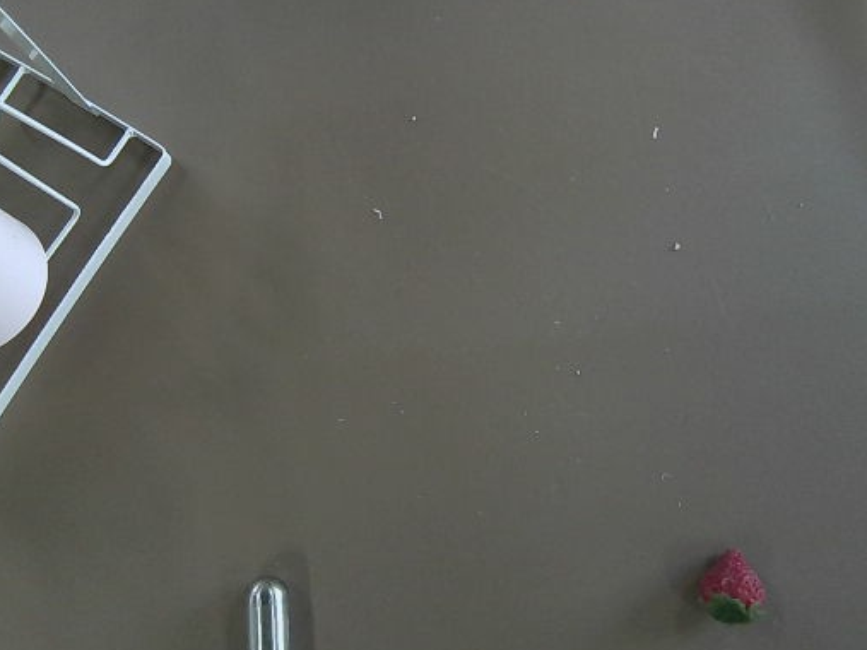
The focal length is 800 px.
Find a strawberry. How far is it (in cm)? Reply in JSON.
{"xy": [731, 590], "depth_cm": 41.5}
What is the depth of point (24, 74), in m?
0.481
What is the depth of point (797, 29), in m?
0.495
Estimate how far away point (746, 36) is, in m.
0.494
